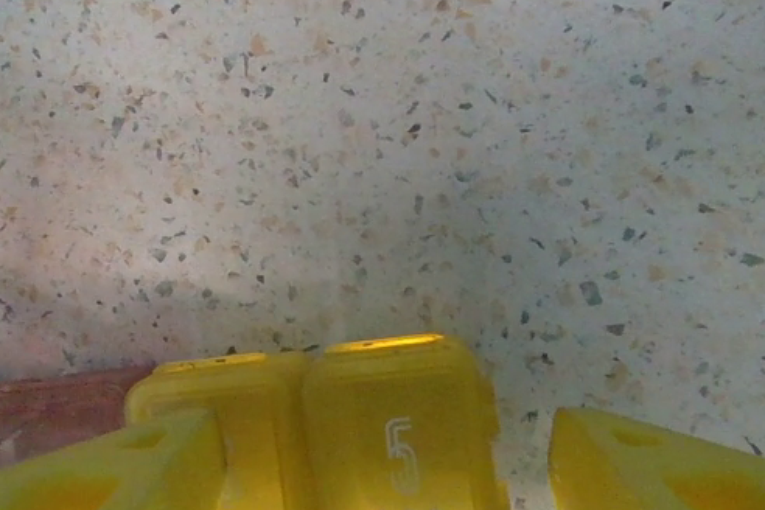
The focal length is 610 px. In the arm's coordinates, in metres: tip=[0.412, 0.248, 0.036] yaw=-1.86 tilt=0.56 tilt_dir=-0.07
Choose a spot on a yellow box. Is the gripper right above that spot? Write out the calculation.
Yellow box: at (398, 409)
Where the gripper would land: (384, 439)
Offset right in the image: about 0.003 m
Offset up in the image: about 0.005 m
Image right, in the arm's axes = (cos(yaw), sin(yaw)) = (cos(-1.86), sin(-1.86)) = (-0.285, -0.958)
Image up, in the arm's axes = (-sin(yaw), cos(yaw)) = (0.958, -0.285)
Move = offset right * image right + offset up * image up = 0.003 * (-0.285, -0.958) + 0.005 * (0.958, -0.285) = (0.004, -0.004) m
New position = tip + move = (0.412, 0.248) + (0.004, -0.004) = (0.416, 0.244) m
Length of the move = sqrt(0.004^2 + (-0.004)^2) = 0.006 m
Lined up (within 0.02 m)? 0.006 < 0.02, so yes
